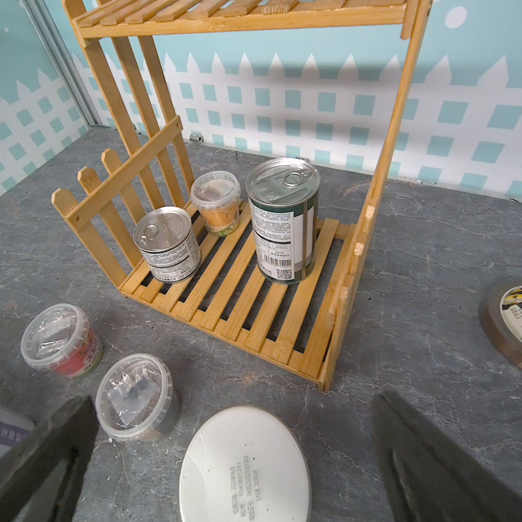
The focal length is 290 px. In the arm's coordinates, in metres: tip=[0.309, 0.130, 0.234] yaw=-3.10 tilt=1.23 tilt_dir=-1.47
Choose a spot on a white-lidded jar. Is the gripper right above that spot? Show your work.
White-lidded jar: pixel (245, 465)
Going straight down, the gripper lands at: (263, 486)
Error right in the picture ≈ -0.011 m
Error up in the picture ≈ 0.010 m
Picture right, in the arm's axes = (cos(yaw), sin(yaw)) = (cos(-3.10), sin(-3.10)) = (-0.999, -0.042)
Picture up, in the arm's axes = (-sin(yaw), cos(yaw)) = (0.042, -0.999)
Move = error right × picture right + error up × picture up = -0.011 × (-0.999, -0.042) + 0.010 × (0.042, -0.999) = (0.011, -0.010) m
Goal = tip + move = (0.309, 0.130) + (0.011, -0.010) = (0.320, 0.120) m
Distance to move = √(0.011² + (-0.010)²) = 0.015 m
Lined up (within 0.02 m)? 0.015 < 0.02, so yes
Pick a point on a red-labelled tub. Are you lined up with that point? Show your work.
Red-labelled tub: pixel (59, 339)
Going straight down, the gripper lands at: (263, 486)
Error right in the picture ≈ -0.221 m
Error up in the picture ≈ 0.130 m
Picture right, in the arm's axes = (cos(yaw), sin(yaw)) = (cos(-3.10), sin(-3.10)) = (-0.999, -0.042)
Picture up, in the arm's axes = (-sin(yaw), cos(yaw)) = (0.042, -0.999)
Move = error right × picture right + error up × picture up = -0.221 × (-0.999, -0.042) + 0.130 × (0.042, -0.999) = (0.226, -0.121) m
Goal = tip + move = (0.309, 0.130) + (0.226, -0.121) = (0.535, 0.009) m
Distance to move = √(0.226² + (-0.121)²) = 0.256 m
Lined up (within 0.02 m)? 0.256 ≥ 0.02, so no
